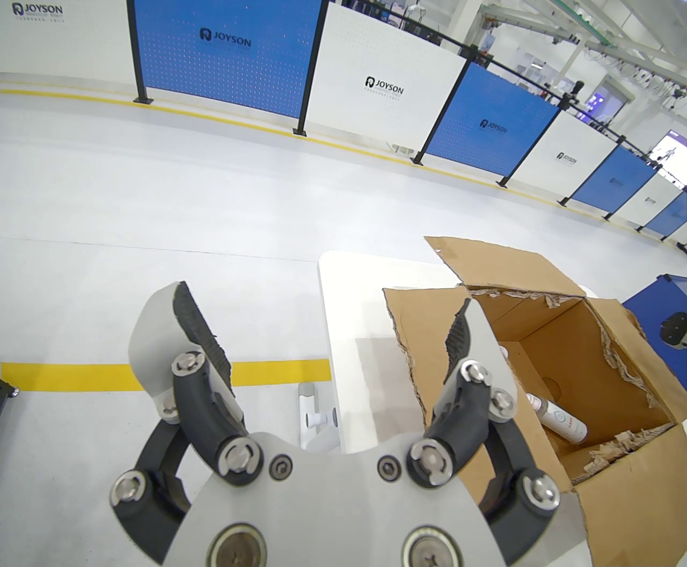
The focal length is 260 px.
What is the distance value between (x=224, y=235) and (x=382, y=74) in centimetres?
220.1

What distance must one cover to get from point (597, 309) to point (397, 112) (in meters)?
2.86

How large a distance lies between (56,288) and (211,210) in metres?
0.83

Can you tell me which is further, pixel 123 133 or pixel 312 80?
pixel 312 80

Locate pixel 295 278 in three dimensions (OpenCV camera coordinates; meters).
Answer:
(-0.207, -0.060, 1.391)

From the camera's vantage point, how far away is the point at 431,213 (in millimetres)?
2298

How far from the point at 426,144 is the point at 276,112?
1.65m

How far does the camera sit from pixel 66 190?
4.251ft

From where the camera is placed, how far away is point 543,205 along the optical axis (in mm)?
3445

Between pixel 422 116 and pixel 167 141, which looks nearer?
pixel 167 141

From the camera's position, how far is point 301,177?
207.6cm

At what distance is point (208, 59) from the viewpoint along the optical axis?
2042 mm

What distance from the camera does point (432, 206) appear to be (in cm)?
240.4

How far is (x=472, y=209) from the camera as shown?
104.06 inches

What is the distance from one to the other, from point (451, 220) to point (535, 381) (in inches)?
83.31

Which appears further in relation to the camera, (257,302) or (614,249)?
(614,249)

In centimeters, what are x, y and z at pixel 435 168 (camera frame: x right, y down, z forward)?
(122.2, -146.6, 306.9)

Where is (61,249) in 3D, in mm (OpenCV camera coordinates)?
(-1234, -183, 1088)

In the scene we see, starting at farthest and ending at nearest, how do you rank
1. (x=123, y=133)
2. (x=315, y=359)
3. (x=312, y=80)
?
1. (x=312, y=80)
2. (x=123, y=133)
3. (x=315, y=359)

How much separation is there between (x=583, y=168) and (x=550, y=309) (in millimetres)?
4255

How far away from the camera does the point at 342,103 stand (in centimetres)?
247.6

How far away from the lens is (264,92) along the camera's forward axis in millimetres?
2302

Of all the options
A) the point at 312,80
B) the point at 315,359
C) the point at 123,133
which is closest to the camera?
the point at 315,359
